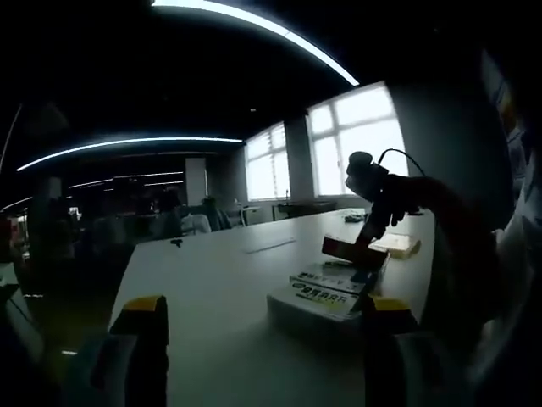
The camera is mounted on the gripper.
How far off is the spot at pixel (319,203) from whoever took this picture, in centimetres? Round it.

Estimated at 308 cm.

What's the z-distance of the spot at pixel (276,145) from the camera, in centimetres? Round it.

I'd say 401 cm.

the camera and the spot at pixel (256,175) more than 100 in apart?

yep

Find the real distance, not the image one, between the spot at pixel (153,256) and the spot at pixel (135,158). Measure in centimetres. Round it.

About 544 cm apart.

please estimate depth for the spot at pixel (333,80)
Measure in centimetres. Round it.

237 cm or so.

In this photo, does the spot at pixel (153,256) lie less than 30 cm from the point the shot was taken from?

nope

